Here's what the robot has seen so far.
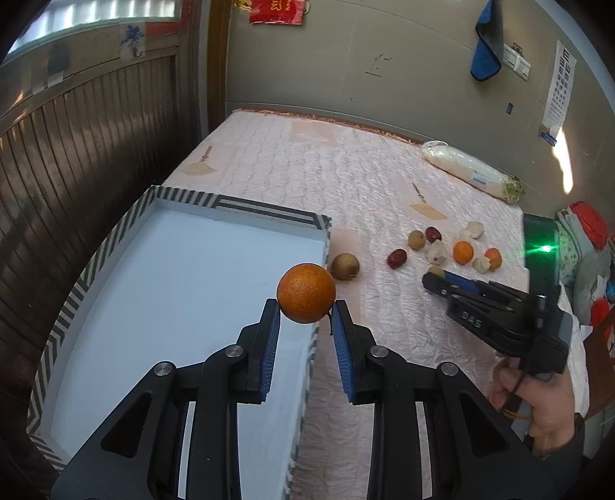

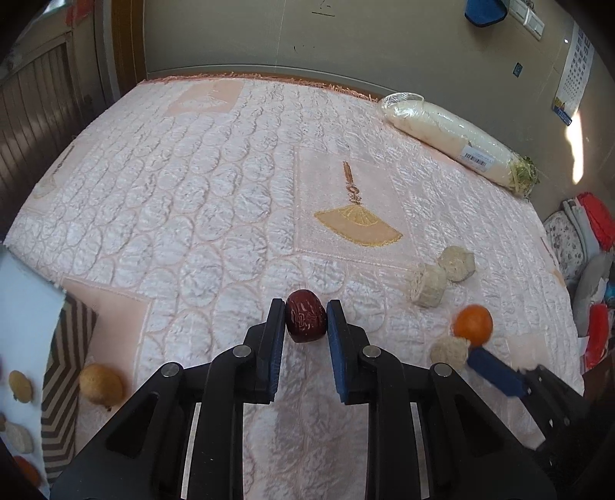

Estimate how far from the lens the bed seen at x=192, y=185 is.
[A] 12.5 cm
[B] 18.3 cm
[B] 18.3 cm
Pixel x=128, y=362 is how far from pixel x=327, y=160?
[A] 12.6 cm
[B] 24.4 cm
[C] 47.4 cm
[B] 24.4 cm
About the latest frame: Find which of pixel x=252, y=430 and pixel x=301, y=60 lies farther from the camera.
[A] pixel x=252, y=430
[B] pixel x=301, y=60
[B] pixel x=301, y=60
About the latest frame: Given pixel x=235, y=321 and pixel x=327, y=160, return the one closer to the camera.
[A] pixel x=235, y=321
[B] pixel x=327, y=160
[A] pixel x=235, y=321
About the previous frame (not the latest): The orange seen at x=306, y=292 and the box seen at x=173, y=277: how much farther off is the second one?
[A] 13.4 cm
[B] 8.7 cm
[B] 8.7 cm
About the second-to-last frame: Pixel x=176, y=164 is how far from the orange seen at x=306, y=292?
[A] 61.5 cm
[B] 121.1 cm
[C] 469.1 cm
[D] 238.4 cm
[A] 61.5 cm
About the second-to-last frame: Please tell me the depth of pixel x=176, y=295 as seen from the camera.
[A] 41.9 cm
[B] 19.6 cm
[B] 19.6 cm
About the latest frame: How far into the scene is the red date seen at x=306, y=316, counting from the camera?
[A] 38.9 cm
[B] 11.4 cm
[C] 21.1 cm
[B] 11.4 cm
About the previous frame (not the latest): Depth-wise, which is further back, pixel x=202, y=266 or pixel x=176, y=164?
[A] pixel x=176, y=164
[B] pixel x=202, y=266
[A] pixel x=176, y=164
